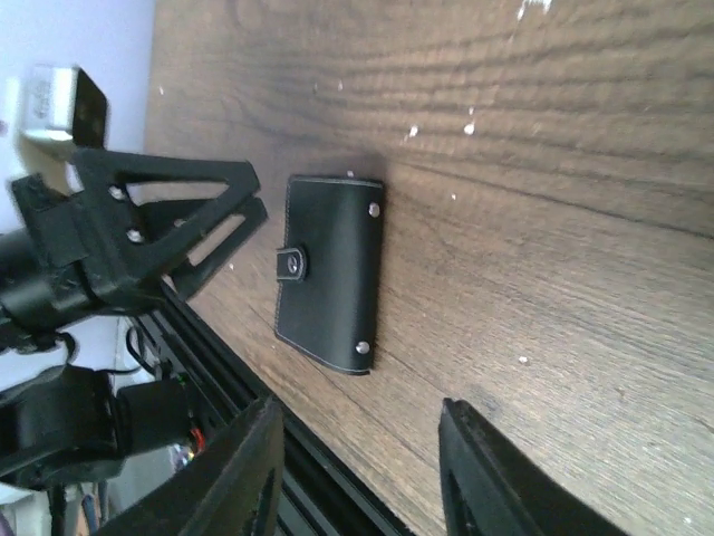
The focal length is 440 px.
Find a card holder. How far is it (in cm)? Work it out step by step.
Location: (330, 256)
Endpoints: (322, 363), (334, 177)
Size in pixels = √((334 - 322)² + (363 - 177)²) = 186 px
Actual size ≈ 10.2 cm
Depth = focal length × actual size / size in pixels = 440 × 10.2 / 186 = 24.1 cm
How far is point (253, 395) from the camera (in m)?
0.35
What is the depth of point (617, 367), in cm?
15.1
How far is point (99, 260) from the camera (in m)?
0.19
